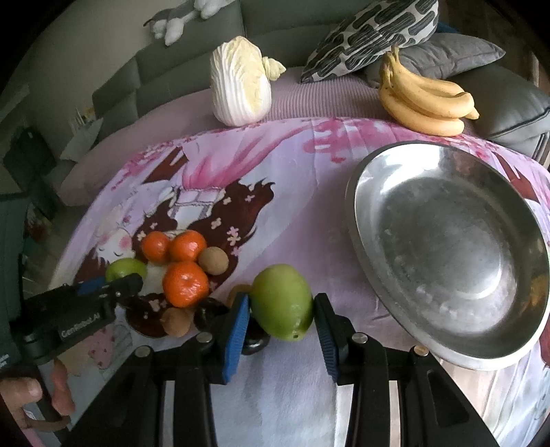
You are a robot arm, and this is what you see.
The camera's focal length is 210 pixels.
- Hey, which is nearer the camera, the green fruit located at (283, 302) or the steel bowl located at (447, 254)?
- The green fruit
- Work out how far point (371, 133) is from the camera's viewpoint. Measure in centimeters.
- Approximately 25.0cm
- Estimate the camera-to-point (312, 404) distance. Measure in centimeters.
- Approximately 10.9cm
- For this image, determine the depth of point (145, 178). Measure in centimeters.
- Approximately 31.7cm
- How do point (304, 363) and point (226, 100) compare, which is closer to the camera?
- Point (304, 363)
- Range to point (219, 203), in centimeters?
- Approximately 23.8cm
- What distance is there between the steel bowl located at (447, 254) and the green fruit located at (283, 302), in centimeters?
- Approximately 15.1cm
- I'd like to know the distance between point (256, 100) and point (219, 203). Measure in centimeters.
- Approximately 22.8cm
